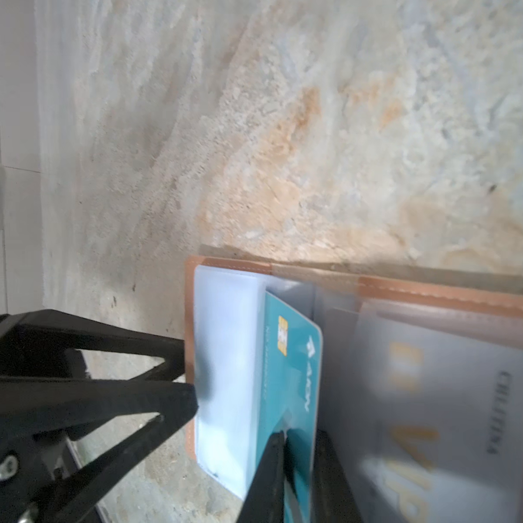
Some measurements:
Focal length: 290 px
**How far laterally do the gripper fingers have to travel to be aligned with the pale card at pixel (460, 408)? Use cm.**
Right 3.9 cm.

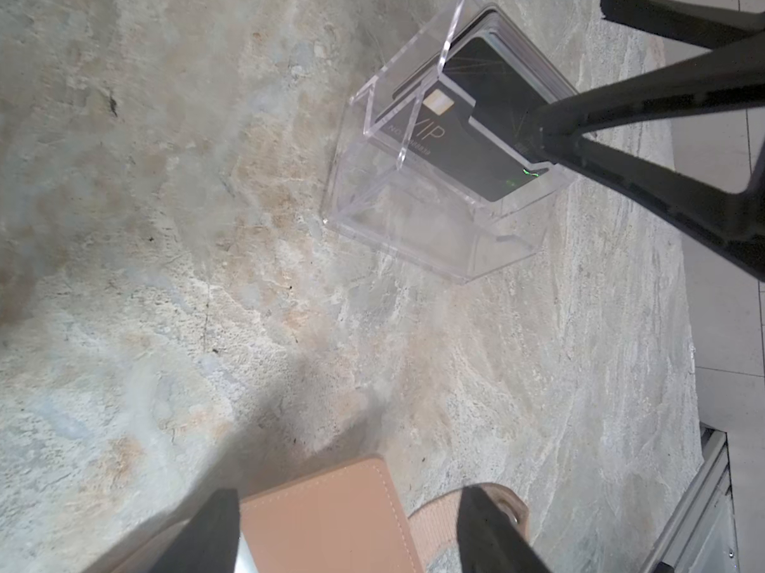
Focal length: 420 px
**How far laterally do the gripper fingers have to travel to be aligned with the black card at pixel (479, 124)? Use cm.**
Right 5.3 cm.

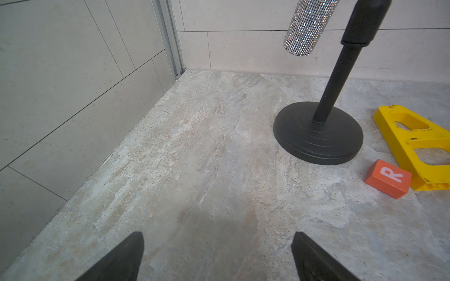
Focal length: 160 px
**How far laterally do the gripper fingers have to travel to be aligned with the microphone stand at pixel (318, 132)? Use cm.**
Right 14.3 cm.

